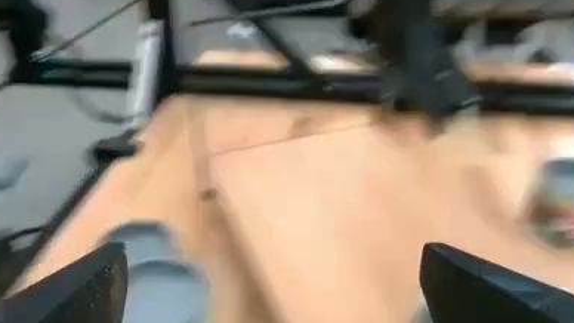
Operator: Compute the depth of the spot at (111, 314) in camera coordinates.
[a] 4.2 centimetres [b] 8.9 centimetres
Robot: [b]
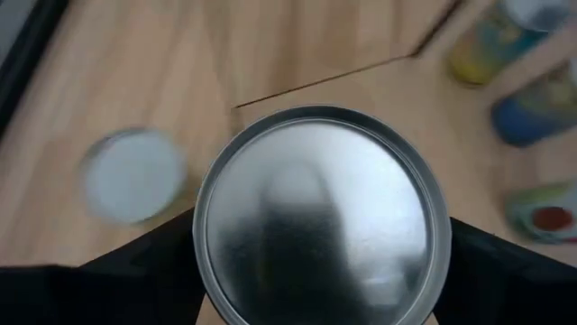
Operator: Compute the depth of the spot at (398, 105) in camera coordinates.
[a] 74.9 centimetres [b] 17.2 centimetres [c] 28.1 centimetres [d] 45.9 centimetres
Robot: [c]
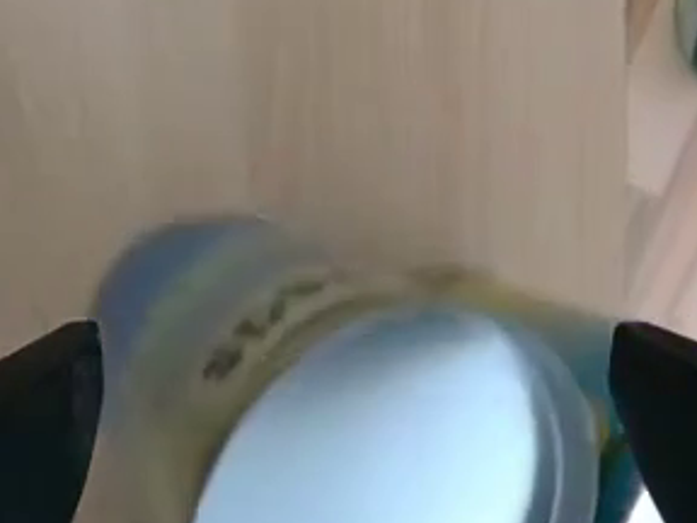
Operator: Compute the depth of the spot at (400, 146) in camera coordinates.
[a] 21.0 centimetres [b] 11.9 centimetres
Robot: [a]
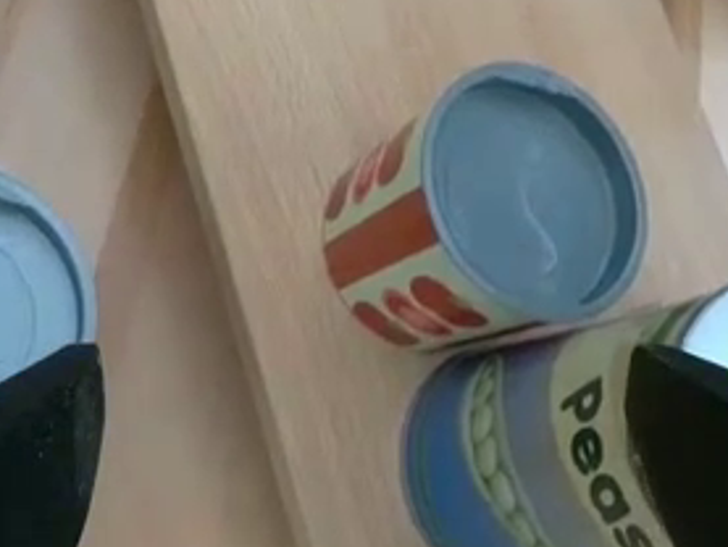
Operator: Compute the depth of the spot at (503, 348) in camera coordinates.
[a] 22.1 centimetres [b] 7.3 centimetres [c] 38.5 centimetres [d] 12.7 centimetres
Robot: [a]
